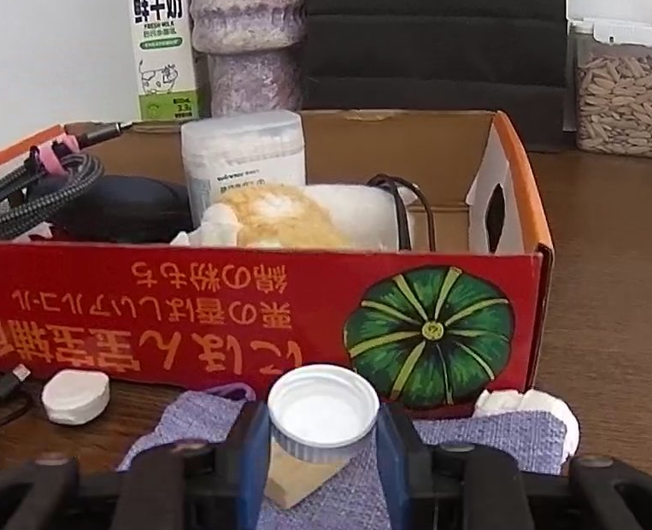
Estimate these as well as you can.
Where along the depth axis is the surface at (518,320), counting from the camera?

21.3 centimeters.

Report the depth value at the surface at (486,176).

38.7 centimeters.

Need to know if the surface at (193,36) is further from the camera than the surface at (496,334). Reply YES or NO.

YES.

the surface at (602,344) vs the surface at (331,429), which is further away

The surface at (602,344).

